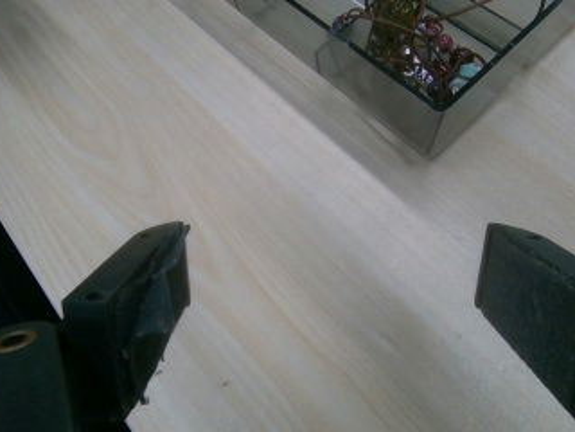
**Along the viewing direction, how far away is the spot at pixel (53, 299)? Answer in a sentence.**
The distance from the camera to the spot at pixel (53, 299) is 17.3 cm.

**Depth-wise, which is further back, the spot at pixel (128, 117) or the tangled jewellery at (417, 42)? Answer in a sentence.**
Ranking the spot at pixel (128, 117) and the tangled jewellery at (417, 42) by depth, the farther comes out as the spot at pixel (128, 117).

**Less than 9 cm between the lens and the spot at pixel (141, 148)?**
no

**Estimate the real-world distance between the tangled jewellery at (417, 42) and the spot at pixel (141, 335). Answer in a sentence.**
The estimated distance from the spot at pixel (141, 335) to the tangled jewellery at (417, 42) is 16.2 cm.

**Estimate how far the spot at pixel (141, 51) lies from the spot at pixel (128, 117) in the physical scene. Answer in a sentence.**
The actual distance between the spot at pixel (128, 117) and the spot at pixel (141, 51) is close to 4.2 cm.

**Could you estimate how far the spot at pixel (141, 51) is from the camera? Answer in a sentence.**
From where the picture was taken, the spot at pixel (141, 51) is about 21.3 cm away.

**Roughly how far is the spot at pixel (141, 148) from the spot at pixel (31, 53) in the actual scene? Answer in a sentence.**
The real-world distance between the spot at pixel (141, 148) and the spot at pixel (31, 53) is approximately 10.3 cm.

